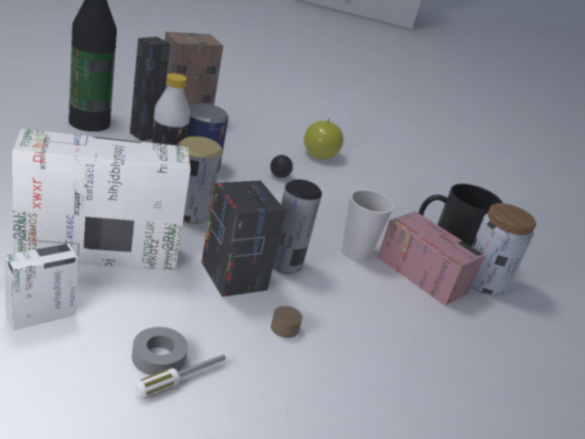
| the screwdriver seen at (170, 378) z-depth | 28.4 inches |
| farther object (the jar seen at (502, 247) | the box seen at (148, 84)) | the box |
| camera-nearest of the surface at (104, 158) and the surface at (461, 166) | the surface at (104, 158) |
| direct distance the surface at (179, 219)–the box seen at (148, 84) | 15.8 inches |
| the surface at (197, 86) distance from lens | 50.2 inches |
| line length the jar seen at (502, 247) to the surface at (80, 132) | 30.2 inches |
